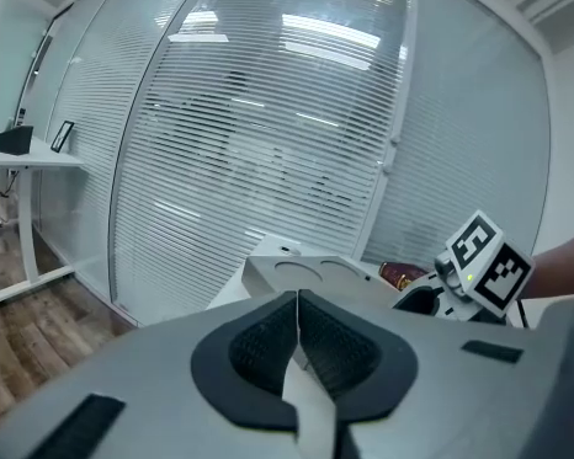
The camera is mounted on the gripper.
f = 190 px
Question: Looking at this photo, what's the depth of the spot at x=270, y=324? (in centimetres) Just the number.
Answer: 8.5

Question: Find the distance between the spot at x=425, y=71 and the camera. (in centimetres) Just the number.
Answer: 44.7

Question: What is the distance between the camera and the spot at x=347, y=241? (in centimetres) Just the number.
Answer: 61.3

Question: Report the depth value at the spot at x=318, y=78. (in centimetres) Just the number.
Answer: 50.3

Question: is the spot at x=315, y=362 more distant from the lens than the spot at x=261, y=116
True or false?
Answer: false

